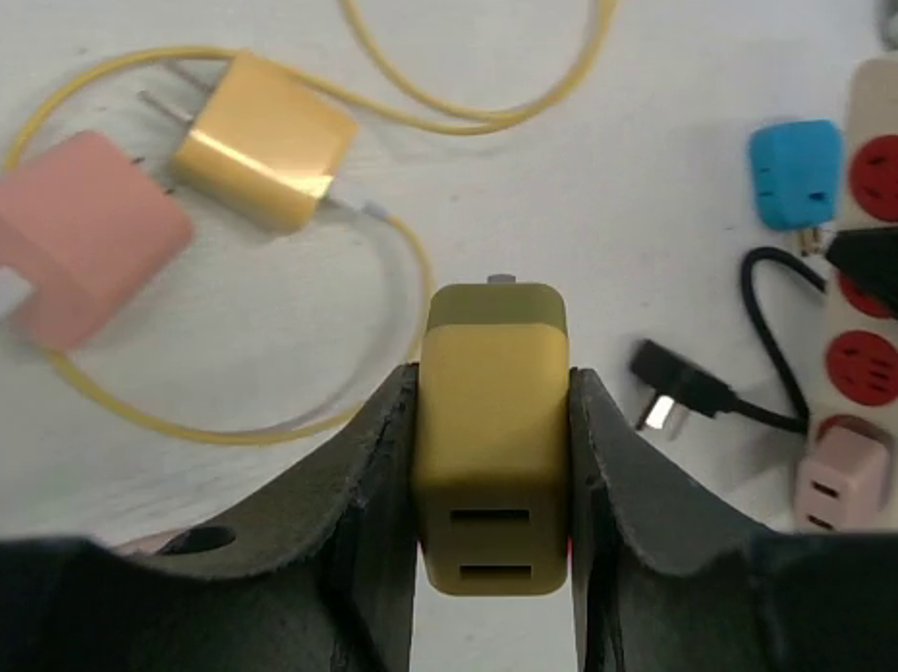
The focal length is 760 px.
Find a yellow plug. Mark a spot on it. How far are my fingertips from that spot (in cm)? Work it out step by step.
Where the fingertips would meet: at (501, 376), depth ≈ 14.8 cm
Yellow plug: at (491, 381), depth ≈ 12.3 cm
Forward = object depth - fingertip depth = 12.3 - 14.8 = -2.5 cm
Right of the fingertips ≈ 0.0 cm
Down from the fingertips ≈ -0.3 cm
Straight-line distance = √(forward² + right² + down²) = √((-2.5)² + 0.0² + (-0.3)²) = 2.5 cm
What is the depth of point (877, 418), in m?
0.338
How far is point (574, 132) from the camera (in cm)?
32.7
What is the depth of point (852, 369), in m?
0.339
